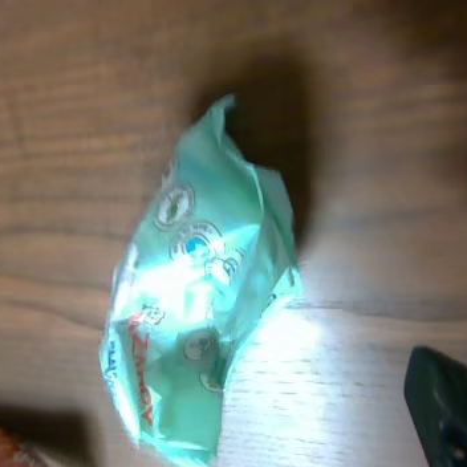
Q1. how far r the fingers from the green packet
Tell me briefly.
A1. Around 1.3 in to the green packet.

